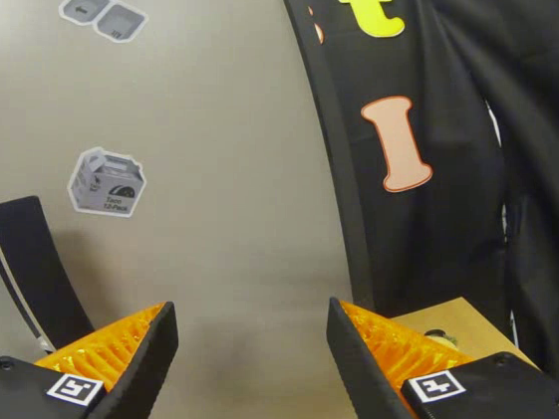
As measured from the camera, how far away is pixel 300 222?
0.26 m

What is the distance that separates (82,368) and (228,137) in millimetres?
199

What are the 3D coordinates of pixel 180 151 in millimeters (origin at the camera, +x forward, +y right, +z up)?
(227, -74, 49)

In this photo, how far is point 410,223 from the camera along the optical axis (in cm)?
91.1

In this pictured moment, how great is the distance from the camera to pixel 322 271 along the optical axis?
0.27 metres

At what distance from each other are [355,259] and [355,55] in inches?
32.22

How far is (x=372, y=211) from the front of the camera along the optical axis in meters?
0.89

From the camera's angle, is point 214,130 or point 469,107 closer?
point 214,130

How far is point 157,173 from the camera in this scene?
22.7 centimetres

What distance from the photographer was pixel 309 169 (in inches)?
9.69

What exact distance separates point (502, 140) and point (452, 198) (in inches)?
10.36

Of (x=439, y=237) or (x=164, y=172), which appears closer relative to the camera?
(x=164, y=172)

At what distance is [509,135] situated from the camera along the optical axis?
73.2 cm

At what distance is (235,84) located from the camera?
22.3 cm

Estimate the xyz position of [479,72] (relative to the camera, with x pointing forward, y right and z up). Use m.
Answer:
(0.744, 0.628, 0.444)

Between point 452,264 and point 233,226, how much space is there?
93.5 centimetres

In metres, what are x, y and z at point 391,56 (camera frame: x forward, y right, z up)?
(0.843, 0.364, 0.528)

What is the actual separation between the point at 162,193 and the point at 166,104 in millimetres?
78

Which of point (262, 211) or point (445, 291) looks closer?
point (262, 211)

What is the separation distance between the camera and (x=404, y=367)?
0.09 meters

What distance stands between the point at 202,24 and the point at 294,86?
95 mm
